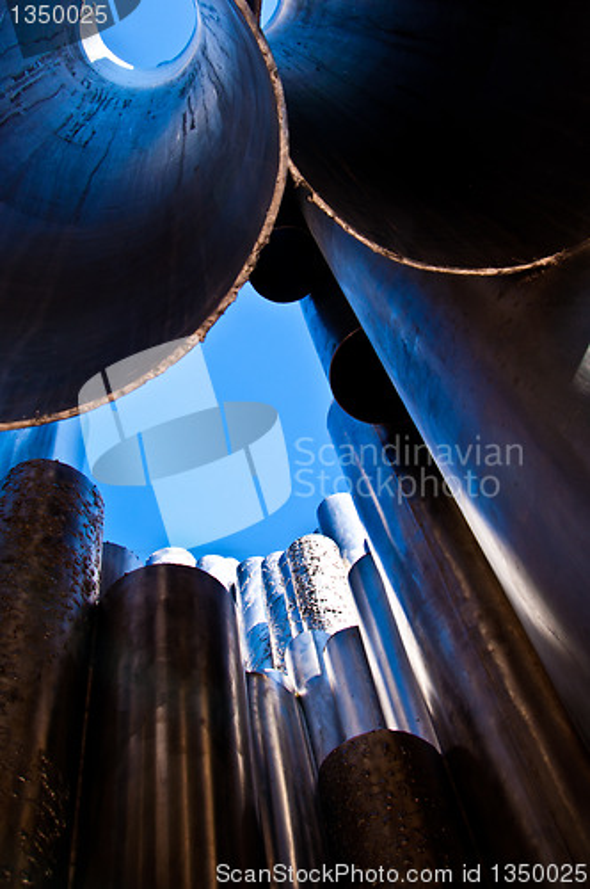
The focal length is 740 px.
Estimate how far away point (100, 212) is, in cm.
158.1
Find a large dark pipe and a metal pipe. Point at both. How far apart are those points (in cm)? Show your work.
Large dark pipe: at (391, 811), depth ~ 231.4 cm
Metal pipe: at (285, 779), depth ~ 293.6 cm
Gap across the image ~ 38.9 cm
Depth gap = 293.6 - 231.4 = 62.2 cm
Total distance = sqrt(gap across the image**2 + depth gap**2) = sqrt(38.9**2 + 62.2**2) = 73.4 cm
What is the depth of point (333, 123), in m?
1.721
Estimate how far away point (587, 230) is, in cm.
148.9
